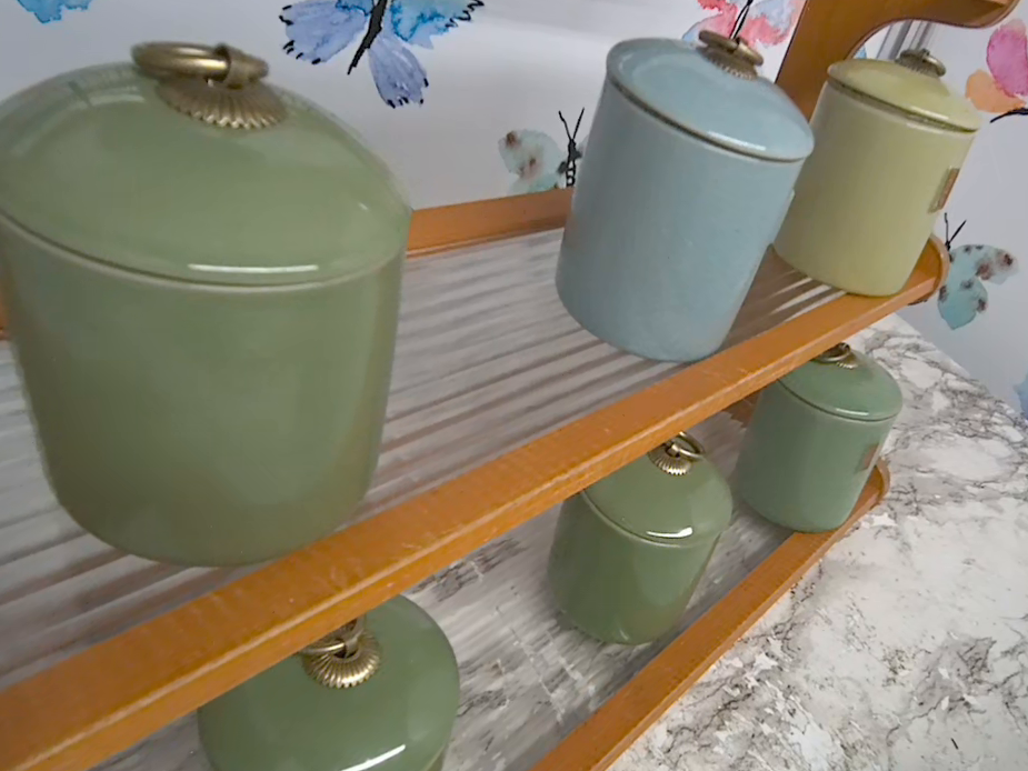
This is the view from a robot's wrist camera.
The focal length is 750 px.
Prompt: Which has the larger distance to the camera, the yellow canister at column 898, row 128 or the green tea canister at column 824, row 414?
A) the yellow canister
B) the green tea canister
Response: B

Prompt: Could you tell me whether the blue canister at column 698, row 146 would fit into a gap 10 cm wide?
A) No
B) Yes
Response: B

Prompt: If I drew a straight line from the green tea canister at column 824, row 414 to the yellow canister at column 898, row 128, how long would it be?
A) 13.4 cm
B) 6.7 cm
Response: A

